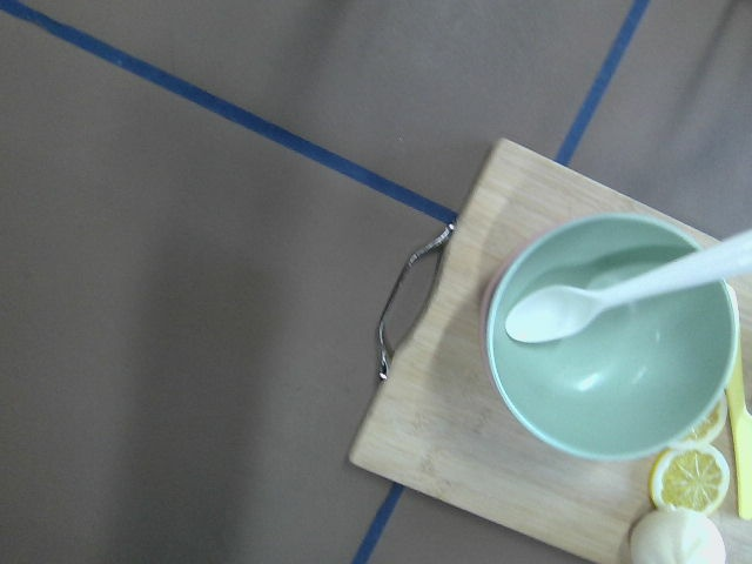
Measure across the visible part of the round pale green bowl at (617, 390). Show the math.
True span: about 13.6 cm
Edge pixels: (538, 238), (683, 435)
Apparent span = sqrt((683 - 538)^2 + (435 - 238)^2) = 245 px
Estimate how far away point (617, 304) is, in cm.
31.0
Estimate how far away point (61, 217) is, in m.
0.35
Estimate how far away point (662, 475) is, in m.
0.38
